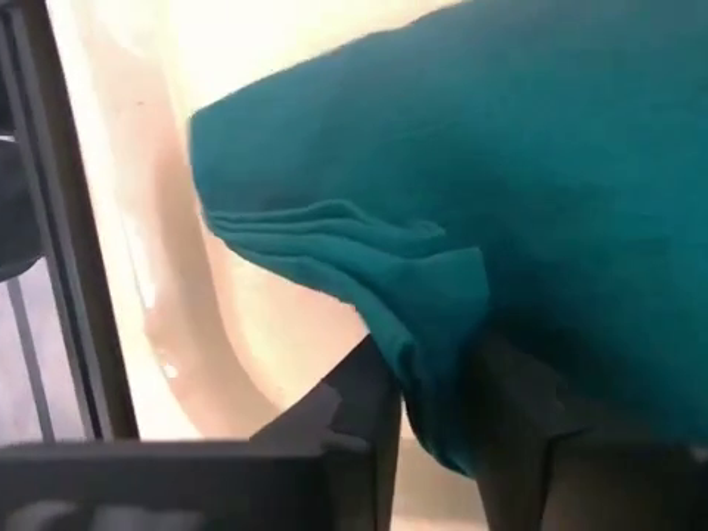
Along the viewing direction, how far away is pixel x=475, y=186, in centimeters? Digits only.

10.1

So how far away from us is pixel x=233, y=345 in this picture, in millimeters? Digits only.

169

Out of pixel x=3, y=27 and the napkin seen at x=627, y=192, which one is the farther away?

pixel x=3, y=27

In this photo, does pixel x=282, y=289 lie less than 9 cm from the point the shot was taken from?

no

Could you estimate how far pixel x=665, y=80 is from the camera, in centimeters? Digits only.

8.3

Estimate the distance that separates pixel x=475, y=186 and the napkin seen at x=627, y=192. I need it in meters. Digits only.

0.030

